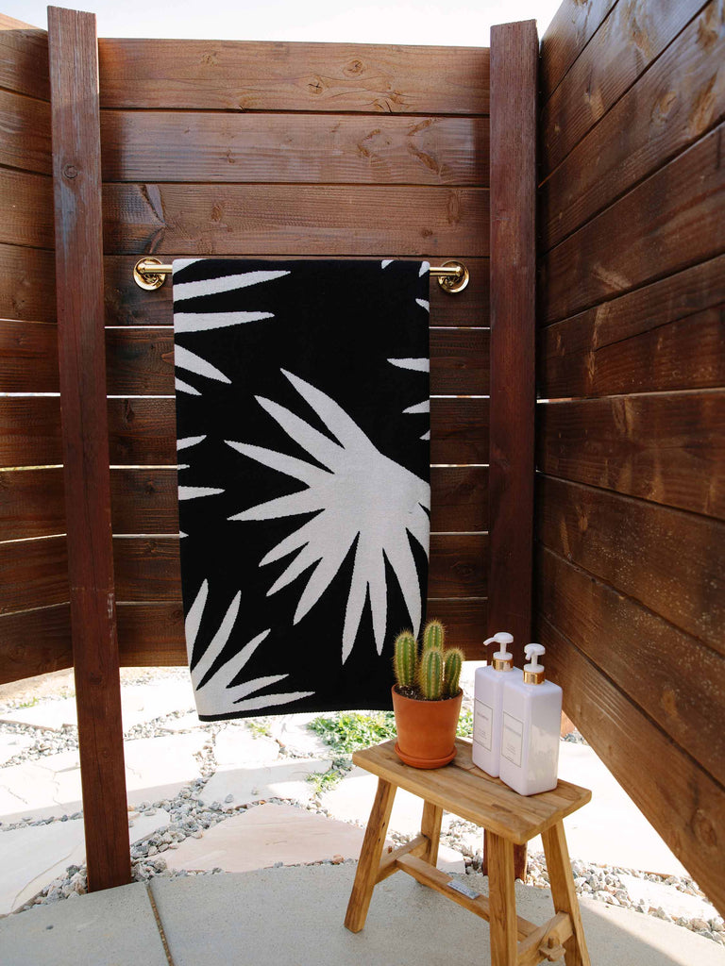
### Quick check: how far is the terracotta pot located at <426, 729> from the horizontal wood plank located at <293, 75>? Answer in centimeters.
118.5

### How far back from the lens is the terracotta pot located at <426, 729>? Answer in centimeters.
153.1

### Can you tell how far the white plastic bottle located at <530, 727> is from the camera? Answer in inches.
56.4

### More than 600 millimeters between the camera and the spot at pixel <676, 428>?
yes

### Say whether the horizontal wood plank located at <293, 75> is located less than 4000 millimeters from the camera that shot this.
yes

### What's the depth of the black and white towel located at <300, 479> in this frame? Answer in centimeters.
167.5

